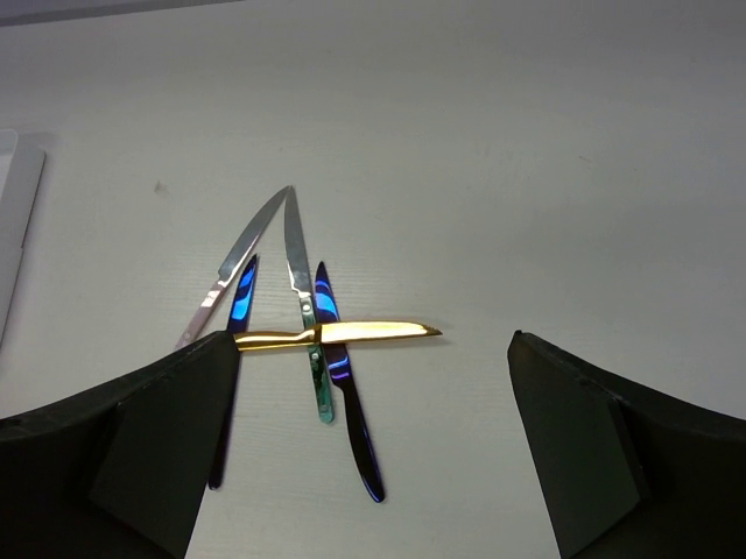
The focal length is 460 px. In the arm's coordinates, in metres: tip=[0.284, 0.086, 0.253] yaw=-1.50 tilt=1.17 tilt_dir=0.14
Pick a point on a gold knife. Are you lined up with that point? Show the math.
Gold knife: at (351, 334)
Where the gripper would land if lowered straight down: (421, 393)
Error right in the picture ≈ -0.060 m
Error up in the picture ≈ 0.050 m
Picture right, in the arm's axes = (cos(yaw), sin(yaw)) = (cos(-1.50), sin(-1.50)) = (0.071, -0.997)
Picture up, in the arm's axes = (-sin(yaw), cos(yaw)) = (0.997, 0.071)
Move = error right × picture right + error up × picture up = -0.060 × (0.071, -0.997) + 0.050 × (0.997, 0.071) = (0.046, 0.063) m
New position = tip + move = (0.284, 0.086) + (0.046, 0.063) = (0.330, 0.149) m
Length of the move = √(0.046² + 0.063²) = 0.078 m
Lined up (within 0.02 m)? 0.078 ≥ 0.02, so no
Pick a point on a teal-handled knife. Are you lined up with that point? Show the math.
Teal-handled knife: at (304, 292)
Where the gripper would land if lowered straight down: (421, 393)
Error right in the picture ≈ -0.105 m
Error up in the picture ≈ 0.092 m
Picture right, in the arm's axes = (cos(yaw), sin(yaw)) = (cos(-1.50), sin(-1.50)) = (0.071, -0.997)
Picture up, in the arm's axes = (-sin(yaw), cos(yaw)) = (0.997, 0.071)
Move = error right × picture right + error up × picture up = -0.105 × (0.071, -0.997) + 0.092 × (0.997, 0.071) = (0.084, 0.111) m
New position = tip + move = (0.284, 0.086) + (0.084, 0.111) = (0.368, 0.197) m
Length of the move = √(0.084² + 0.111²) = 0.139 m
Lined up (within 0.02 m)? 0.139 ≥ 0.02, so no
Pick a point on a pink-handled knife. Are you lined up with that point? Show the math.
Pink-handled knife: at (232, 262)
Where the gripper would land if lowered straight down: (421, 393)
Error right in the picture ≈ -0.181 m
Error up in the picture ≈ 0.126 m
Picture right, in the arm's axes = (cos(yaw), sin(yaw)) = (cos(-1.50), sin(-1.50)) = (0.071, -0.997)
Picture up, in the arm's axes = (-sin(yaw), cos(yaw)) = (0.997, 0.071)
Move = error right × picture right + error up × picture up = -0.181 × (0.071, -0.997) + 0.126 × (0.997, 0.071) = (0.113, 0.189) m
New position = tip + move = (0.284, 0.086) + (0.113, 0.189) = (0.397, 0.275) m
Length of the move = √(0.113² + 0.189²) = 0.220 m
Lined up (within 0.02 m)? 0.220 ≥ 0.02, so no
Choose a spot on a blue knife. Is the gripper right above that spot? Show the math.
Blue knife: at (351, 408)
Where the gripper would land if lowered straight down: (421, 393)
Error right in the picture ≈ -0.060 m
Error up in the picture ≈ -0.012 m
Picture right, in the arm's axes = (cos(yaw), sin(yaw)) = (cos(-1.50), sin(-1.50)) = (0.071, -0.997)
Picture up, in the arm's axes = (-sin(yaw), cos(yaw)) = (0.997, 0.071)
Move = error right × picture right + error up × picture up = -0.060 × (0.071, -0.997) + (-0.012) × (0.997, 0.071) = (-0.016, 0.059) m
New position = tip + move = (0.284, 0.086) + (-0.016, 0.059) = (0.268, 0.145) m
Length of the move = √((-0.016)² + 0.059²) = 0.061 m
Lined up (within 0.02 m)? 0.061 ≥ 0.02, so no
